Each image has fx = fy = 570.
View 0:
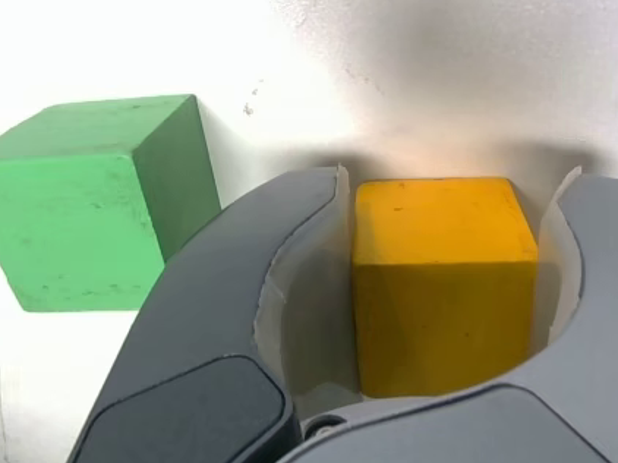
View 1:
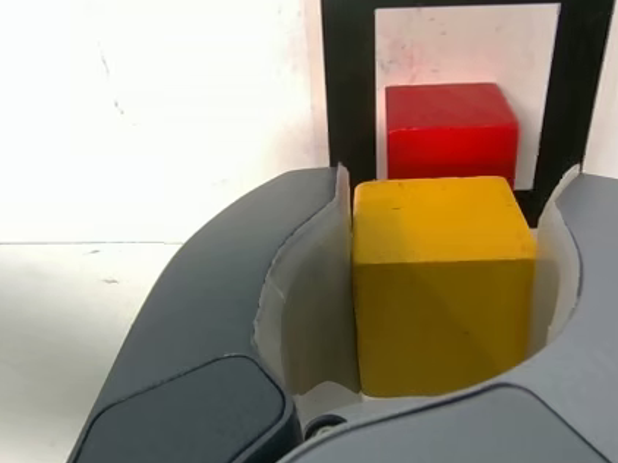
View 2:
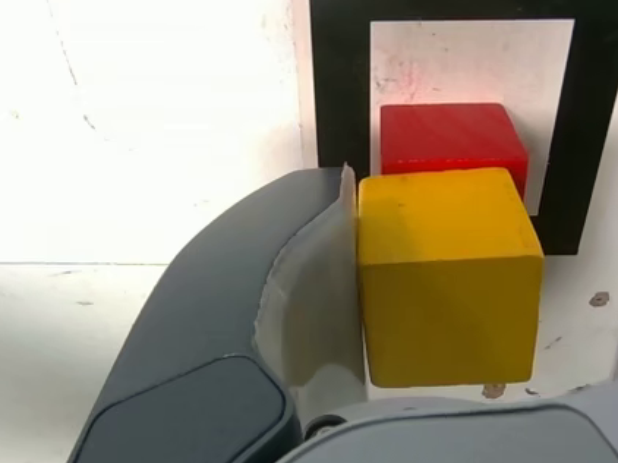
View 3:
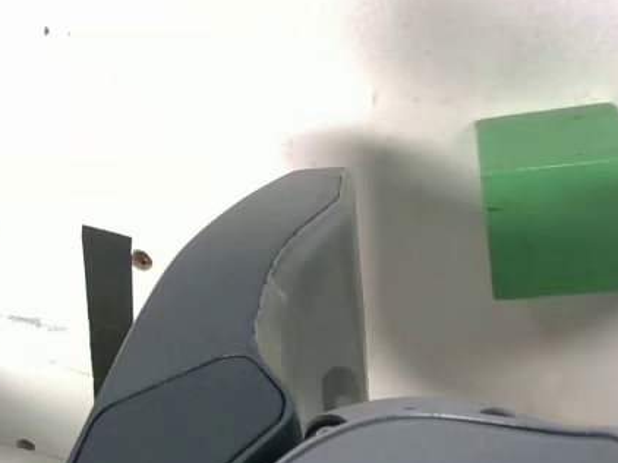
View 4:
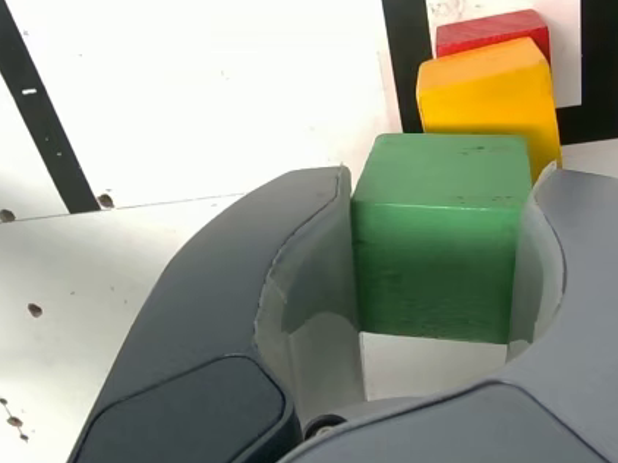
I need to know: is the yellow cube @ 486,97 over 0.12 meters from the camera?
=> Yes
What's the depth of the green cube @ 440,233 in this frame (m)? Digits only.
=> 0.120
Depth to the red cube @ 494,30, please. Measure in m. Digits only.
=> 0.206
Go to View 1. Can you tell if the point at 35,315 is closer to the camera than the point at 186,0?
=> No
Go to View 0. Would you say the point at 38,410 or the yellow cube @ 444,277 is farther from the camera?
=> point at 38,410
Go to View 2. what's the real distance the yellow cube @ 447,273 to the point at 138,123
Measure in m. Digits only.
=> 0.123
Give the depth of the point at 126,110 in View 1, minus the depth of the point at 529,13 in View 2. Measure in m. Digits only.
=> 0.051
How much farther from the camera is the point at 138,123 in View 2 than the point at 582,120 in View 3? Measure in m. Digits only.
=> 0.043
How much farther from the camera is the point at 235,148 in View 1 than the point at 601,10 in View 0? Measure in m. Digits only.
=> 0.098
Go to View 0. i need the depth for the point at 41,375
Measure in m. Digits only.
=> 0.213
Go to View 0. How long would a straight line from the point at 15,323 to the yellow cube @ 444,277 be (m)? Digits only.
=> 0.155
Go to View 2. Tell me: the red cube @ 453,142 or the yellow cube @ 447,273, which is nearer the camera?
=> yellow cube
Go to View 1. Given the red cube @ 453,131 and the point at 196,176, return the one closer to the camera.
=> red cube @ 453,131
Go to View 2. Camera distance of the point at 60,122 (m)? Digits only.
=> 0.198
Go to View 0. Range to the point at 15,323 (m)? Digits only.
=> 0.201
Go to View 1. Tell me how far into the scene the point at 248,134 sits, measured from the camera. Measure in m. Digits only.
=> 0.217
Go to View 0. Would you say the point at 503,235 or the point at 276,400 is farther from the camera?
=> point at 503,235
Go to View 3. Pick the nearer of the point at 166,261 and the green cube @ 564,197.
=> green cube @ 564,197
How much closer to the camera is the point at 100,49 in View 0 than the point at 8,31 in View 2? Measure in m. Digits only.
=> 0.036
